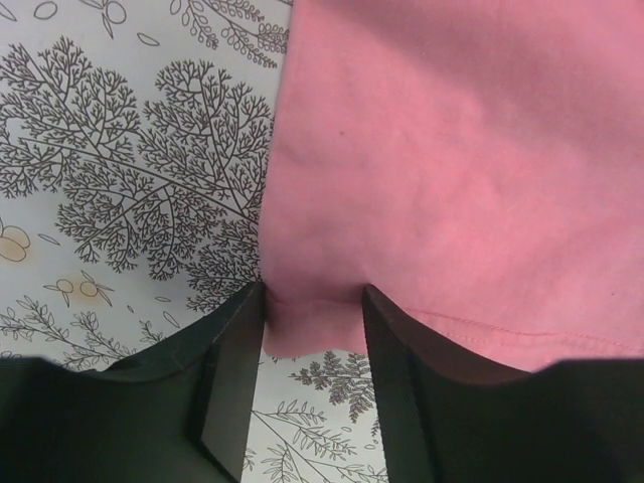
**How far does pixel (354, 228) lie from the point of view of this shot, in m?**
About 0.137 m

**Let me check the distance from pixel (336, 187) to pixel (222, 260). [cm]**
About 5.0 cm

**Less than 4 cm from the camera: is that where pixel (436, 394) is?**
No

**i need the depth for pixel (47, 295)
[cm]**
About 15.2 cm

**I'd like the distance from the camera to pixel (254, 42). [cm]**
About 11.7 cm

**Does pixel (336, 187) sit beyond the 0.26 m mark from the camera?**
No

